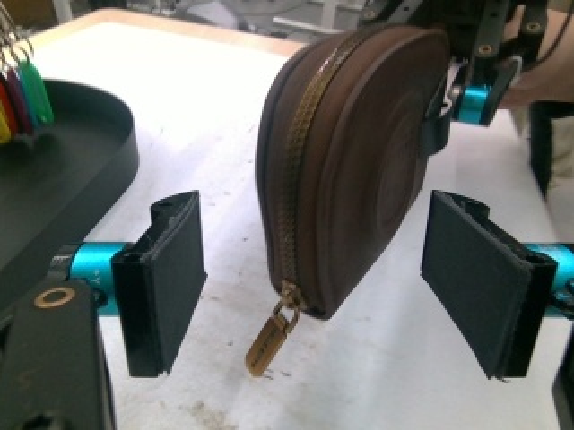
Find the real distance, not the image one, between point x=307, y=119 and point x=182, y=217. [cm] Tell me briefly.
Answer:
They're about 4.3 centimeters apart.
Find the distance between point x=429, y=183 and the camera. [cm] Tell me briefly.
Answer:
The camera is 30.4 centimeters from point x=429, y=183.
Let me know the depth of point x=307, y=119. [cm] Tell me briefly.
Answer:
It's 10.7 centimeters away.
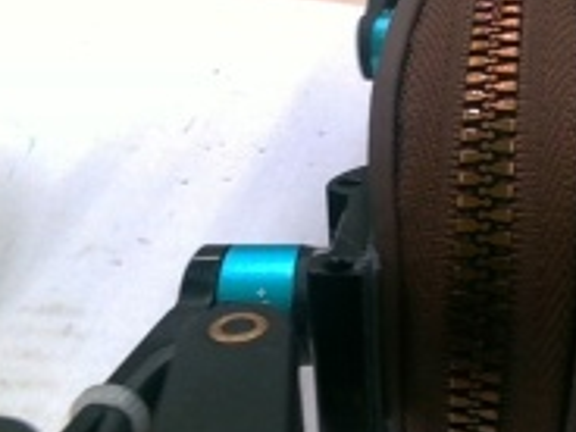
Find the real distance, not the image one, between point x=239, y=145 and the pouch at x=493, y=151. [cm] Tell me briefly.
Answer:
They're about 28.7 centimeters apart.
Find the distance between point x=552, y=336 and the camera. [cm] Tell me briefly.
Answer:
The camera is 7.5 centimeters from point x=552, y=336.
Let me know the depth of the pouch at x=493, y=151. [cm] Tell me briefly.
Answer:
It's 7.4 centimeters away.
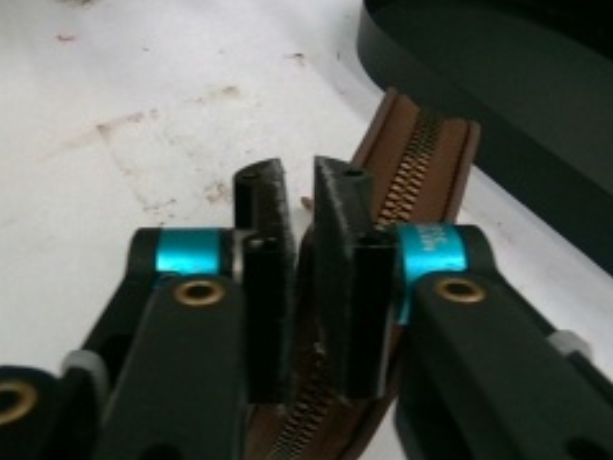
Find the real distance, not the image one, between point x=98, y=292 and the brown zip pouch at x=409, y=162. [cm] Tell me briefly.
Answer:
They're about 12.3 centimeters apart.
Find the distance between the brown zip pouch at x=409, y=162 and the camera. [cm] Tell me briefly.
Answer:
The camera is 14.0 centimeters from the brown zip pouch at x=409, y=162.
Let me know the depth of point x=389, y=333. [cm] Tell me briefly.
Answer:
It's 8.9 centimeters away.
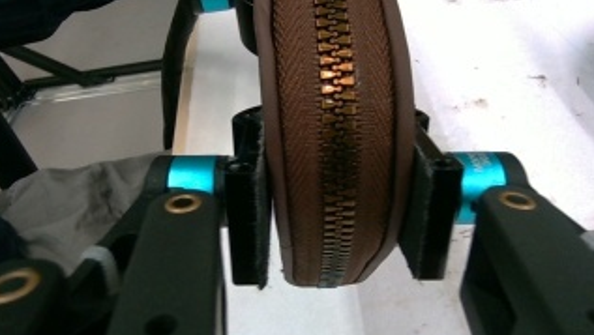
Find the real distance, not the image one, between the pouch at x=332, y=77 and point x=491, y=57. [cm] Tell me briefly.
Answer:
They're about 27.8 centimeters apart.
Find the distance between the pouch at x=332, y=77 and the camera. [cm] Tell me briefly.
Answer:
The camera is 7.8 centimeters from the pouch at x=332, y=77.
Let me know the depth of point x=437, y=131. [cm] Tell me briefly.
Answer:
It's 26.6 centimeters away.
